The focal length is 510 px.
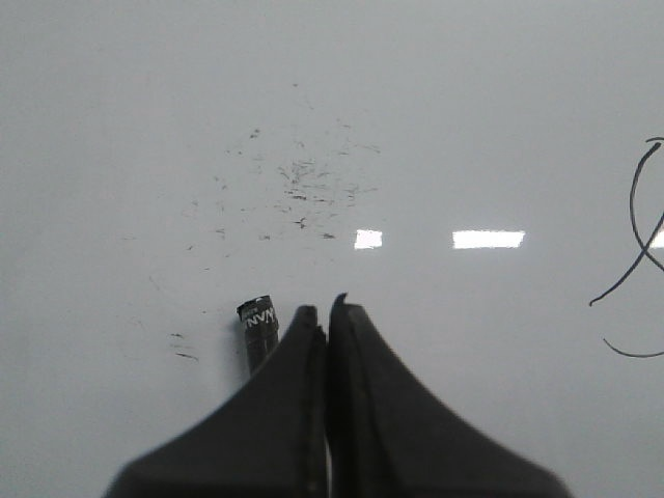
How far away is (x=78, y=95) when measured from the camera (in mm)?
327

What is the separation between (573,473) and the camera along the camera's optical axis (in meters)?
0.316

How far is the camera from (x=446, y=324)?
322mm

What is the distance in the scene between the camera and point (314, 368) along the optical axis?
0.304 ft

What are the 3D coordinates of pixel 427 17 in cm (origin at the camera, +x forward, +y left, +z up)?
(33.8, -6.3, 13.8)

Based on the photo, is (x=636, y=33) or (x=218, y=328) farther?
(x=636, y=33)

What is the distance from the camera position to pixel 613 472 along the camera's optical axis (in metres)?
0.316

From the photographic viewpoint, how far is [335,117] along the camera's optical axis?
0.331 metres

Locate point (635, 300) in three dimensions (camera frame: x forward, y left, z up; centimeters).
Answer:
(32.5, -19.2, -4.7)

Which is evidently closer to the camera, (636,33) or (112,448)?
(112,448)

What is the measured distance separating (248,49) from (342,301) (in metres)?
0.174

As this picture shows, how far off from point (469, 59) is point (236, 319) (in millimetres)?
226

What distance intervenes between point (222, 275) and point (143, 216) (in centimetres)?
6.2

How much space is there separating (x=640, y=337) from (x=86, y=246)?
352 millimetres

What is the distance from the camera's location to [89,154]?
32.4cm

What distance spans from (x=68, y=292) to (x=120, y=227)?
0.164 feet

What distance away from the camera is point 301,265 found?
322 mm

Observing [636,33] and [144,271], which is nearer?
[144,271]

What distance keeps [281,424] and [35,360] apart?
309 millimetres

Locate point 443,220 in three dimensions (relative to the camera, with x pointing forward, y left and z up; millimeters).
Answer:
(327, -71, 4)

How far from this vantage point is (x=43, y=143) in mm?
324
